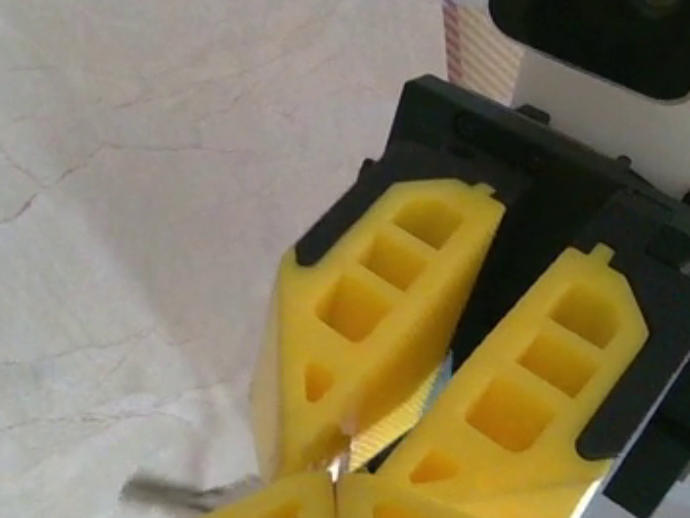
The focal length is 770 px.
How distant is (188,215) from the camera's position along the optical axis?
36.2cm

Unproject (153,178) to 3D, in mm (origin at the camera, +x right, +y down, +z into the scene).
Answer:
(-85, -36, 337)

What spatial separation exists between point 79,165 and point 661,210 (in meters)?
0.23

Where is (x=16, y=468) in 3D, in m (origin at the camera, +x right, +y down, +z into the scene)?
(-0.121, 0.077, 0.283)

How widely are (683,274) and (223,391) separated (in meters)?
0.30

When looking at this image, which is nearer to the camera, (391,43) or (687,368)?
(687,368)

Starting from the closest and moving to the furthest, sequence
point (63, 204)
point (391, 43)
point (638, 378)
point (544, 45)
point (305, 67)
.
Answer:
1. point (638, 378)
2. point (544, 45)
3. point (63, 204)
4. point (305, 67)
5. point (391, 43)

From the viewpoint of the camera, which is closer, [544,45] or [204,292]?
[544,45]

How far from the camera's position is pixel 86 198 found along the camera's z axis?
0.30 meters

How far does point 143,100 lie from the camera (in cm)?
32.8

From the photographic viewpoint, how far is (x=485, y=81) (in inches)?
28.13

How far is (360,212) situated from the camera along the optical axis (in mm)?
139

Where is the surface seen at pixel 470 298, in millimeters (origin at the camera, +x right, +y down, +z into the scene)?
(26, 8, 159)

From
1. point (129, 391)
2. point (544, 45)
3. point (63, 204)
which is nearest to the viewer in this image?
point (544, 45)

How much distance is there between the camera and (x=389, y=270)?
135 mm

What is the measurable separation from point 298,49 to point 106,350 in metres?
0.21

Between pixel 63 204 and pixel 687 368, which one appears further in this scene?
pixel 63 204

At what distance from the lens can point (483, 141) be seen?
0.521 feet

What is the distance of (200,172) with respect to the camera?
1.203 feet

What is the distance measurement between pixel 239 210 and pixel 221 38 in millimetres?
87

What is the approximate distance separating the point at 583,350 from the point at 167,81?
0.27 m

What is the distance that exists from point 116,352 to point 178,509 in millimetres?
93

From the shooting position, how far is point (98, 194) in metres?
0.31
